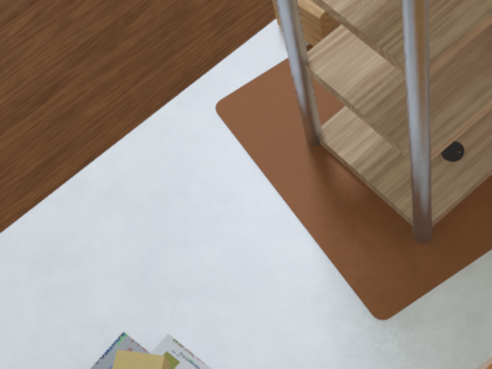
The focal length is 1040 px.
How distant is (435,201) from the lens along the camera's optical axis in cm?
117.0

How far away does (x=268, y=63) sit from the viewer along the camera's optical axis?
4.323 ft

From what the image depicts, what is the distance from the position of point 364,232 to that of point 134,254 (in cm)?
26.7

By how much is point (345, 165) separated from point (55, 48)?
1.603 feet

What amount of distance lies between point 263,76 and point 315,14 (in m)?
0.11

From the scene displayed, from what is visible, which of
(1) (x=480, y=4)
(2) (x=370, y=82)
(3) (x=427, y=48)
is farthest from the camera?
(2) (x=370, y=82)

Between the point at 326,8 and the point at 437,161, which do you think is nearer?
the point at 326,8

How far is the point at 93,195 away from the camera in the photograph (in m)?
1.27

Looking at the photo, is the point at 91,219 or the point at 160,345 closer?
the point at 160,345

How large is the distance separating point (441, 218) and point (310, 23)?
0.29 m

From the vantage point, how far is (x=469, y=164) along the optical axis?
1185mm

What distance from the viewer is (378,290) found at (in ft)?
3.76

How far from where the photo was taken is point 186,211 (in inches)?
48.59

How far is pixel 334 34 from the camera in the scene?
1117 mm

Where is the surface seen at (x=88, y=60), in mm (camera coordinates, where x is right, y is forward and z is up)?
(-232, 1534, 183)

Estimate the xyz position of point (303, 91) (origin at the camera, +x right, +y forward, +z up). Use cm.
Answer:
(6.3, 114.5, 10.2)

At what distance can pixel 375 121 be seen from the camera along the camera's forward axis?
1.06m
